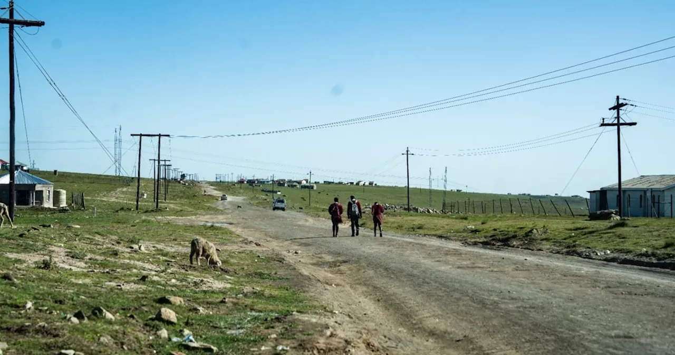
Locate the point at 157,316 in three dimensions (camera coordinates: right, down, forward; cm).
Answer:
(-267, 207, 896)

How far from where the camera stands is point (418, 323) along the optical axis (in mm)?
10836

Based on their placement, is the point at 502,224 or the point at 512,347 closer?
the point at 512,347

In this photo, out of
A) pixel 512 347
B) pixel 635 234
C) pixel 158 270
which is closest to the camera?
pixel 512 347

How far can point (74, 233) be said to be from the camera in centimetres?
2205

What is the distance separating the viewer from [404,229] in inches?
1607

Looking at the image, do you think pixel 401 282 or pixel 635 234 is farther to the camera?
pixel 635 234

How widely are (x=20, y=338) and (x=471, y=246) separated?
2214 centimetres

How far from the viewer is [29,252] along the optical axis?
14.9 m

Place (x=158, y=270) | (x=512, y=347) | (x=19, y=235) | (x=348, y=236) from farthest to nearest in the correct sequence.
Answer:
(x=348, y=236), (x=19, y=235), (x=158, y=270), (x=512, y=347)

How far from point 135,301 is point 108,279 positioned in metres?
2.54

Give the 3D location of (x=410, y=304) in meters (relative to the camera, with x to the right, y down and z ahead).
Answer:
(1.51, 2.64, 12.55)

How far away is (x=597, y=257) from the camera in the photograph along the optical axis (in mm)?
21219

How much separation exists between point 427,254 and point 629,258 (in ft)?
22.1

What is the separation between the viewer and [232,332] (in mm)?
8867

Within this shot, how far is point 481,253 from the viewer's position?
73.2ft

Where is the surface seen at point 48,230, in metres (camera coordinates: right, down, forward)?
(-10.66, 1.95, 22.22)

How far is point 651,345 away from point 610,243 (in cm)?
1643

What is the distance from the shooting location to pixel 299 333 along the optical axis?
894 centimetres

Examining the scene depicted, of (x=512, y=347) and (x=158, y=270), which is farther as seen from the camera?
(x=158, y=270)

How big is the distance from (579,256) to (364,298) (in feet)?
38.0

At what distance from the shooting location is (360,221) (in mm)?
48938

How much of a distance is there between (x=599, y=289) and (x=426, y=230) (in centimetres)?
2535
